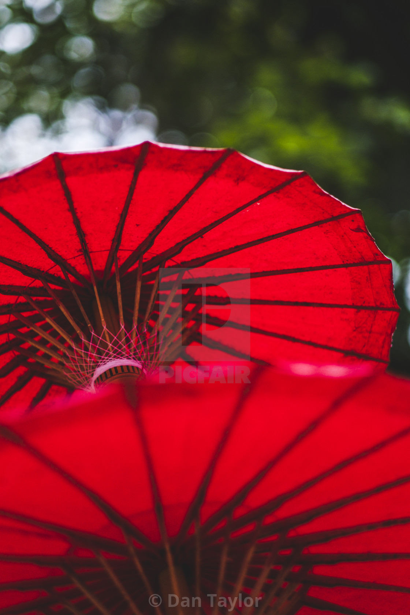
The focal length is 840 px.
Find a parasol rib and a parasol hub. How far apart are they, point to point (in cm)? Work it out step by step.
Parasol rib: at (158, 506), depth ≈ 81.1 cm
Parasol hub: at (116, 372), depth ≈ 100.6 cm
Difference across the image ≈ 12.9 cm
Depth difference = 100.6 − 81.1 = 19.5 cm
Distance = √(difference across the image² + depth difference²) = √(12.9² + 19.5²) = 23.4 cm
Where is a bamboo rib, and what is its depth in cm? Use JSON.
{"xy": [137, 296], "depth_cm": 103.9}
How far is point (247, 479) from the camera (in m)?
0.839
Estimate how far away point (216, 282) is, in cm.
113.6
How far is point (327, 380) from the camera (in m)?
0.761
